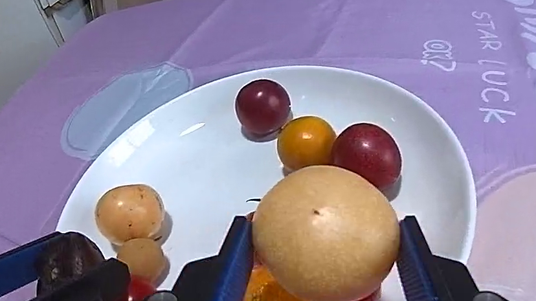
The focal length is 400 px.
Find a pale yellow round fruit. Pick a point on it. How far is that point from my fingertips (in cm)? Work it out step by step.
Where the fingertips would meet: at (326, 237), depth ≈ 12.9 cm
Pale yellow round fruit: at (323, 227), depth ≈ 10.5 cm
Forward = object depth - fingertip depth = 10.5 - 12.9 = -2.4 cm
Right of the fingertips ≈ -0.1 cm
Down from the fingertips ≈ -1.0 cm
Total distance = √(forward² + right² + down²) = √((-2.4)² + (-0.1)² + (-1.0)²) = 2.6 cm
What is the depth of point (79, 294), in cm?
12.3
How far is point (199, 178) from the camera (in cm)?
27.5
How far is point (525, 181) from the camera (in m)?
0.234
